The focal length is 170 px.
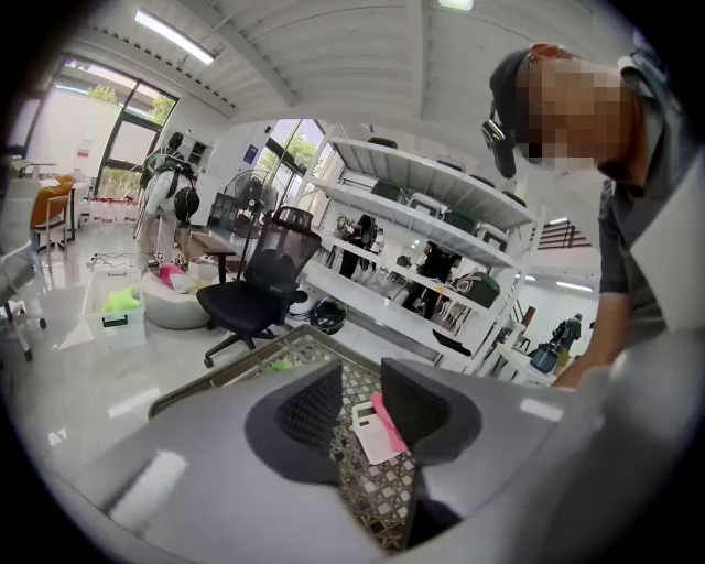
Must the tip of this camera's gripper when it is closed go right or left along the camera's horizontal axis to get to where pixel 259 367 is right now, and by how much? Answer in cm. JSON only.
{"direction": "left", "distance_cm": 27.9}

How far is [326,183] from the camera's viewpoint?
1239mm

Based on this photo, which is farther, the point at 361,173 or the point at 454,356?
the point at 361,173

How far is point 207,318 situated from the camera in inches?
41.01

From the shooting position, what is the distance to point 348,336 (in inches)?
61.98

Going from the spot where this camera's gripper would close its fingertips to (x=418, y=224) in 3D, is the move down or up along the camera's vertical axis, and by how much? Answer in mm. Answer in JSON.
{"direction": "up", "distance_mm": 508}

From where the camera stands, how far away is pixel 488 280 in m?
1.044

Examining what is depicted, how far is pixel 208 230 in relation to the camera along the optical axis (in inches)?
104.99

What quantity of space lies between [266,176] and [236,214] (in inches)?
53.83

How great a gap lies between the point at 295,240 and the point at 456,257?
192.9 cm

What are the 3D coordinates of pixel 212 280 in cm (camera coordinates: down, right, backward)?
(1.8, -139.7, -133.6)

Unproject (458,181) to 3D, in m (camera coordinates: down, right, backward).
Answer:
(-0.751, 0.804, -1.042)

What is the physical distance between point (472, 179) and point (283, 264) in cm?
151.9

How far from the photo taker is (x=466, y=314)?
1.547 meters

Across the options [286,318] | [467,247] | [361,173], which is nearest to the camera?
[467,247]

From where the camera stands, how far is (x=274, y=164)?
164.52 inches

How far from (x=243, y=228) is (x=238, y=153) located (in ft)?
5.986

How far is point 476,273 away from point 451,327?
9.315ft

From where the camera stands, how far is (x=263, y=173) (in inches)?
148.13

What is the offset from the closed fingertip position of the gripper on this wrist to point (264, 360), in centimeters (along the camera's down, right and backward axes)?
(19.6, -27.8, -32.5)

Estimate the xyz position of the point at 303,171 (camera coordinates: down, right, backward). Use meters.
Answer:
(-4.041, -1.906, -5.448)

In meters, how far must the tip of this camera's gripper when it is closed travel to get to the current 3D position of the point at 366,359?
0.597

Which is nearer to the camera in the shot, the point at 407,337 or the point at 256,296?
the point at 256,296

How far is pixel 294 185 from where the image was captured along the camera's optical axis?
5437mm

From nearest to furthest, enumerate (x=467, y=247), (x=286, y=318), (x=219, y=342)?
(x=219, y=342)
(x=467, y=247)
(x=286, y=318)

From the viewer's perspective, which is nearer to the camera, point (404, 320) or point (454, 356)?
point (454, 356)

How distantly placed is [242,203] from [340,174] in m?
3.173
